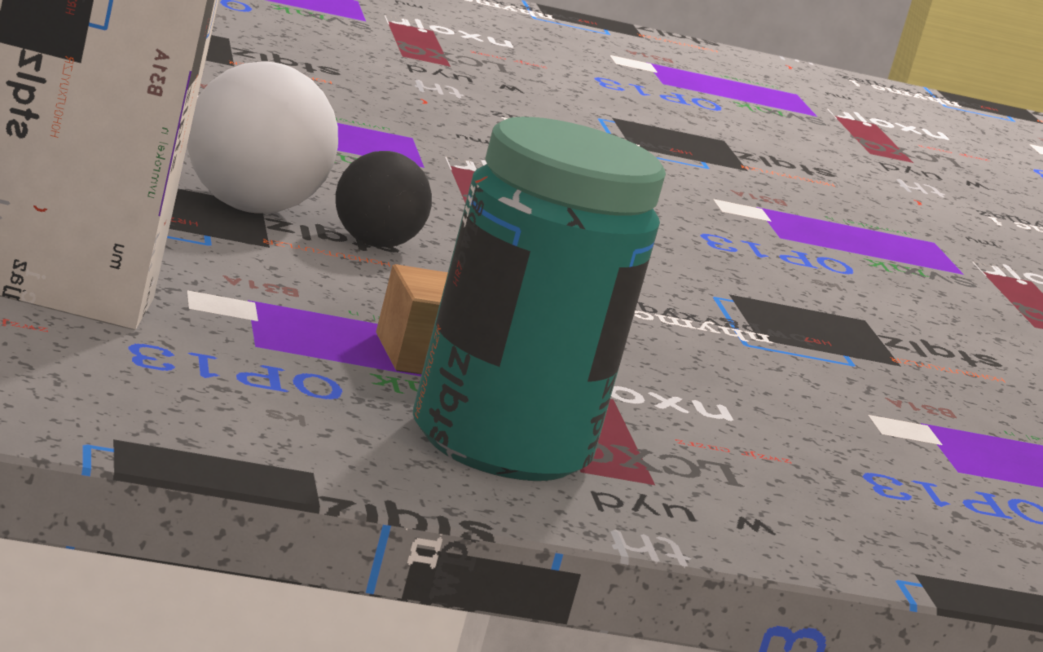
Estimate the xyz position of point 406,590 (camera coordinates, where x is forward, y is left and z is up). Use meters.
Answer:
(0.867, 0.039, -0.090)

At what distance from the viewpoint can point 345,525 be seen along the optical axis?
854 mm

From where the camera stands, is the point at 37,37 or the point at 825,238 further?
the point at 825,238

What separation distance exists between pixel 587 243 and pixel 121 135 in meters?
0.18

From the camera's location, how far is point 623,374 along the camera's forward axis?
105.5 centimetres

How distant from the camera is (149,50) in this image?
3.039ft

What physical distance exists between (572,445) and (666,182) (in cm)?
46.6

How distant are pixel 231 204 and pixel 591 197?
0.932ft

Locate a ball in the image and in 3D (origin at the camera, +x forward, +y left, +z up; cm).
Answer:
(383, 199), at (110.6, 6.0, 5.5)

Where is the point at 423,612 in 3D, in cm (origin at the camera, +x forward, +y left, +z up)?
(251.4, 9.7, -28.2)

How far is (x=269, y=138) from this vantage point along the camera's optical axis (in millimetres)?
1094

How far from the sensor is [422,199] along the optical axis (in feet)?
3.66

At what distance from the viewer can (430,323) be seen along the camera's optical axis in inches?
38.83

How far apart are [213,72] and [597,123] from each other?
23.3cm

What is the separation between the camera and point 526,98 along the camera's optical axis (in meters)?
1.46

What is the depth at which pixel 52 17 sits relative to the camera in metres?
0.92

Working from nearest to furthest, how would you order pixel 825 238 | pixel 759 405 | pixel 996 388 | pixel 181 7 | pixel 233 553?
pixel 233 553 < pixel 181 7 < pixel 759 405 < pixel 996 388 < pixel 825 238

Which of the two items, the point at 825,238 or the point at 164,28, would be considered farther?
the point at 825,238
